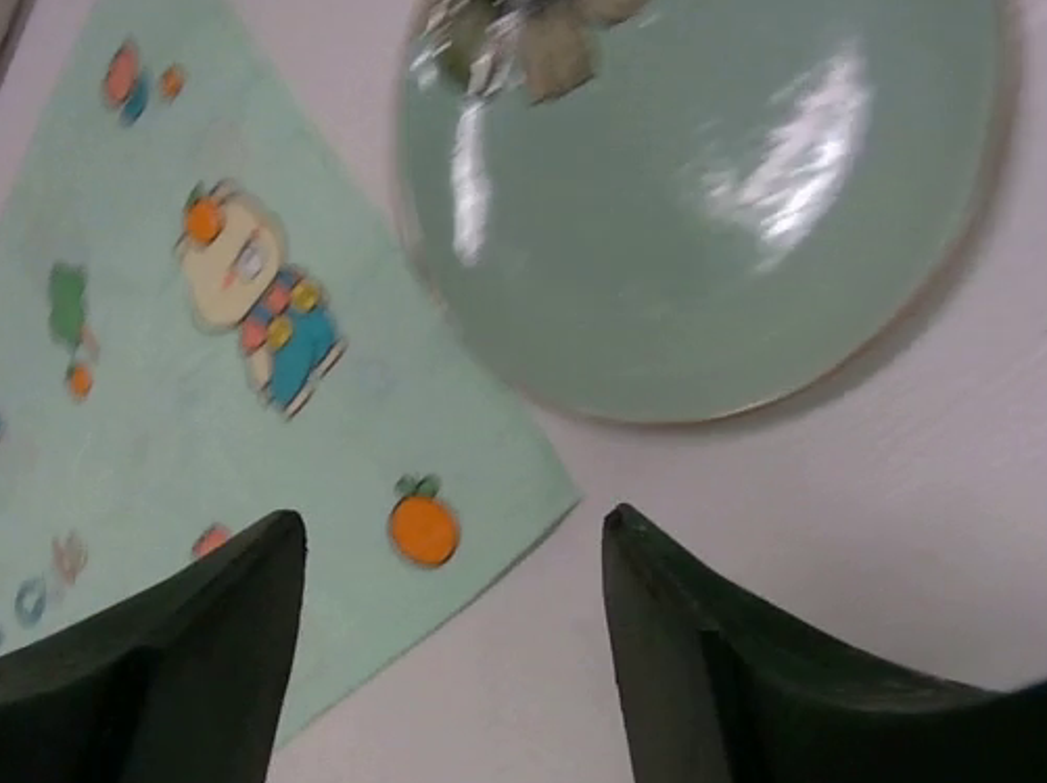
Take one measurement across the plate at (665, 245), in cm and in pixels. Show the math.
True size ≈ 20.3 cm
Opposite edges: (400, 167), (987, 167)
Size in pixels = 987 − 400 = 587 px
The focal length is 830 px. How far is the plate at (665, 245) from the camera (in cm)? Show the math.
Depth = focal length × true size / size in pixels = 830 × 20.3 / 587 = 28.7 cm
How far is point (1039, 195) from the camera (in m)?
0.222
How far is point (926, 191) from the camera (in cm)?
23.5
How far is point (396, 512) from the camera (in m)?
0.359
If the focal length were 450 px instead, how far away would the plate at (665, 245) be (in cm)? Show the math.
Depth = focal length × true size / size in pixels = 450 × 20.3 / 587 = 15.6 cm
